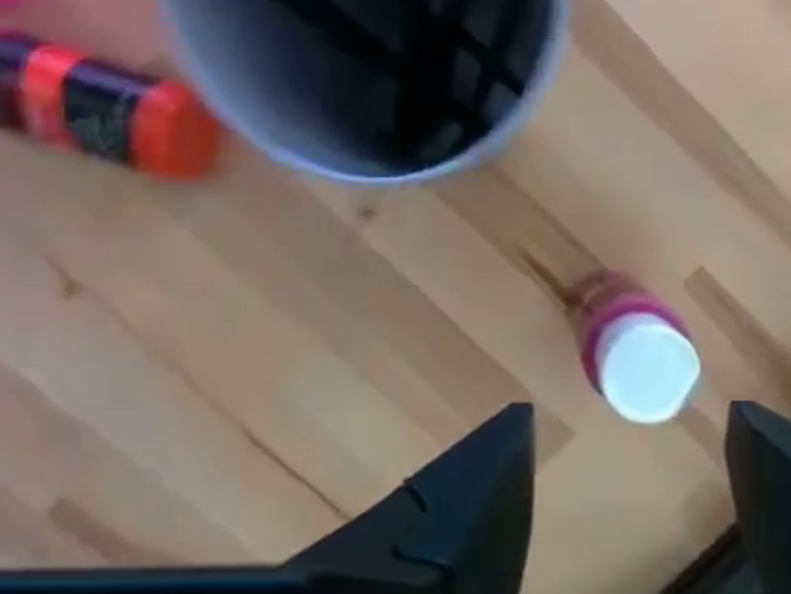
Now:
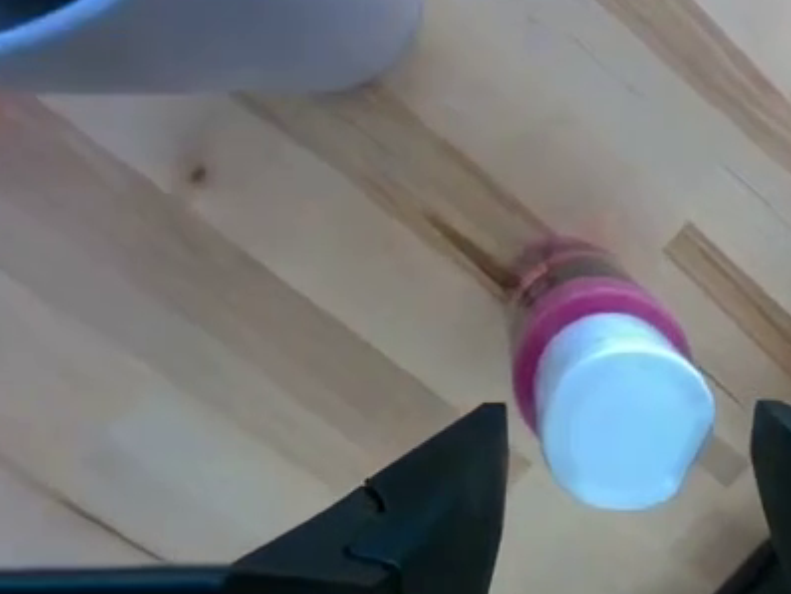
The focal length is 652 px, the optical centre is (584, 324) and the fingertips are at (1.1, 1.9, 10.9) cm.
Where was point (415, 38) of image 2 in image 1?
[520, 136]
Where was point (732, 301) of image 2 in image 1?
[729, 325]
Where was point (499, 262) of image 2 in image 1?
[567, 285]
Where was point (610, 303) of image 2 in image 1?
[641, 308]
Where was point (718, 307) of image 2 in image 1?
[719, 328]
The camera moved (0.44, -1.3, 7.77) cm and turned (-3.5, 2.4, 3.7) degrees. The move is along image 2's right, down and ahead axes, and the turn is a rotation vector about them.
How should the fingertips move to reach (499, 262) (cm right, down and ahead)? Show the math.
In image 1: (567, 285)
Lens distortion: small
Corrected for the turn = (567, 285) rotated by (3.5, -2.4, -3.7) degrees = (536, 247)
Disparity in x = 536 - 499 = 37 px
Pixels from centre = 536 - 584 = -48 px
Depth = (focal length * move right - pixels from centre * move ahead) / disparity = (652 * 0.44 - (-48) * 7.77) / 37 = (286.88 - (-372.96)) / 37 = 659.84 / 37 = 17.8 cm
Right of the camera = (x - centre x) * depth / focal length = (499 - 584) * 17.8 / 652 = -2.3 cm
Down from the camera = (y - centre y) * depth / focal length = (262 - 324) * 17.8 / 652 = -1.7 cm
Offset = (right, down, depth) - fingertips = (-2.3, -1.7, 17.8) - (1.1, 1.9, 10.9) = (-3.4, -3.6, 6.9) cm
Between the fingers? no
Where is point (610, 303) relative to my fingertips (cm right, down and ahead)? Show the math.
In image 1: (641, 308)
Lens distortion: small
Corrected for the turn = (641, 308) rotated by (3.5, -2.4, -3.7) degrees = (611, 265)
Disparity in y = 265 - 303 = -38 px
Pixels from centre = 265 - 324 = -59 px
Depth = (focal length * move down - pixels from centre * move ahead) / disparity = (652 * (-1.3) - (-59) * 7.77) / (-38) = (-847.6 - (-458.43)) / (-38) = -389.17 / (-38) = 10.2 cm
Right of the camera = (x - centre x) * depth / focal length = (610 - 584) * 10.2 / 652 = 0.4 cm
Down from the camera = (y - centre y) * depth / focal length = (303 - 324) * 10.2 / 652 = -0.3 cm
Offset = (right, down, depth) - fingertips = (0.4, -0.3, 10.2) - (1.1, 1.9, 10.9) = (-0.7, -2.2, -0.7) cm
Between the fingers? no
